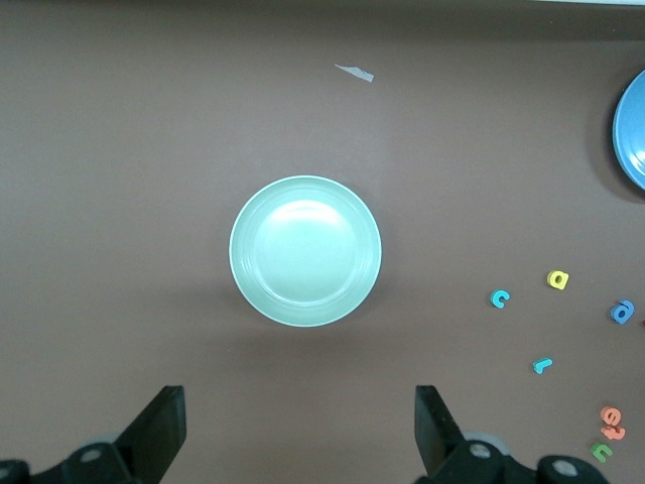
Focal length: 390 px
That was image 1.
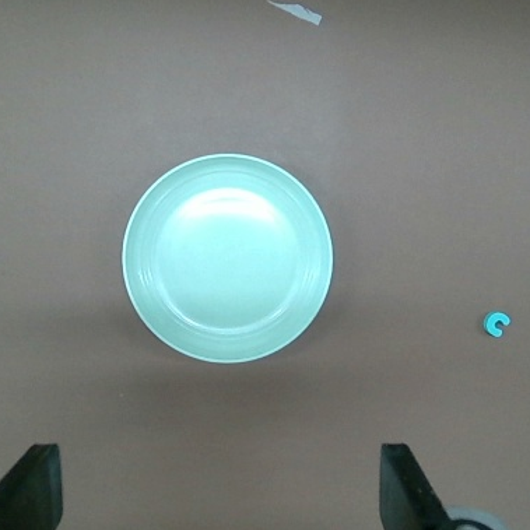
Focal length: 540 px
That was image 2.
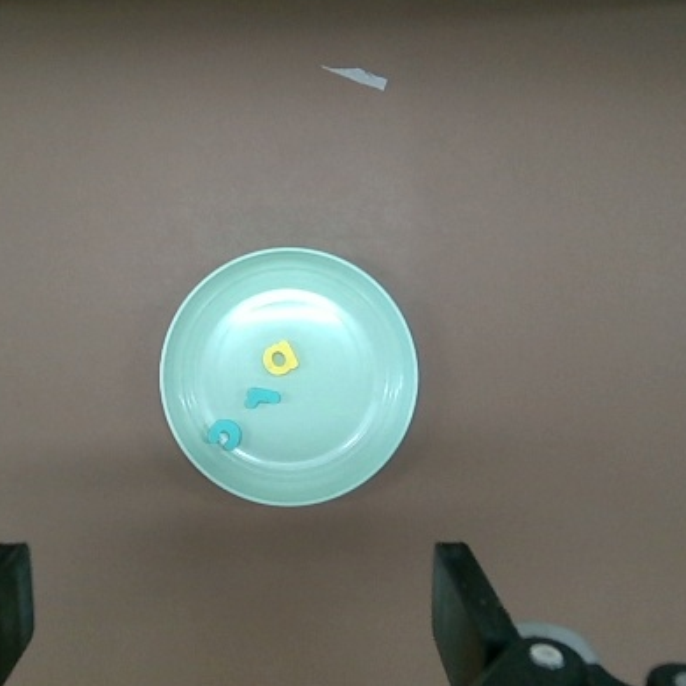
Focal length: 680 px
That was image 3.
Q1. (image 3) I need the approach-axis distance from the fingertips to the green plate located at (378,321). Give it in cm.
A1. 36.9 cm

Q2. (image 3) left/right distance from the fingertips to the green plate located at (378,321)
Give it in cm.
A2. Right: 8.8 cm

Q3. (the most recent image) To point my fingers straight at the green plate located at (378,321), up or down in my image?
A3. Up

